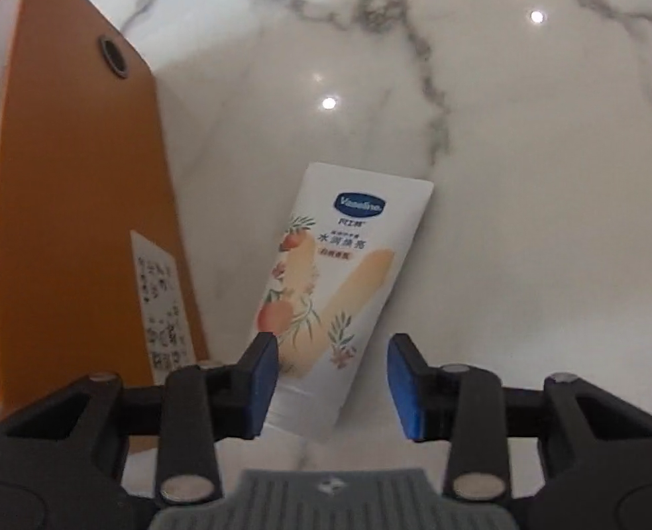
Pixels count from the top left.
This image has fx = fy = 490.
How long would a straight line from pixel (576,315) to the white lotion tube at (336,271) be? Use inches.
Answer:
That's roughly 4in.
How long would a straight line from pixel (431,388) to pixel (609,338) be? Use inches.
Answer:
That's roughly 4in.
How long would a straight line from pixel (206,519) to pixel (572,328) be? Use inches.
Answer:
That's roughly 6in.
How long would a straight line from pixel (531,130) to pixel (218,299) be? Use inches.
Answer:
That's roughly 6in.
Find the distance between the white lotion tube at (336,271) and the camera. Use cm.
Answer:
19cm.
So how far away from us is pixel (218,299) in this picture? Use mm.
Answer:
Its depth is about 220mm.
